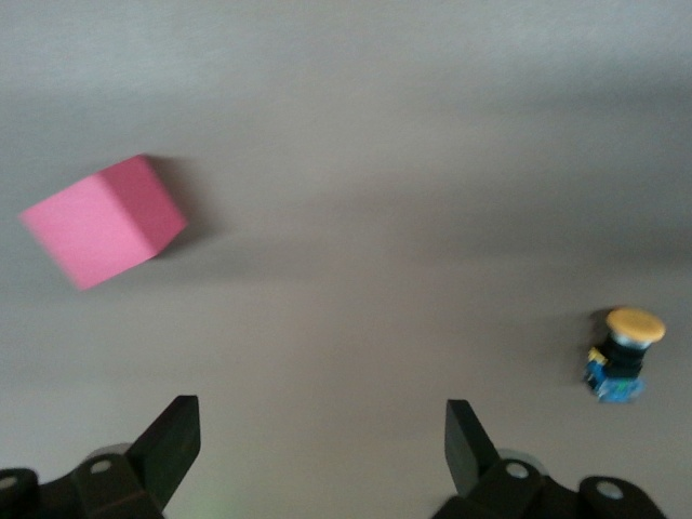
the pink foam cube - width ... 5.8 centimeters
camera range to the pink foam cube ... 25.3 centimeters
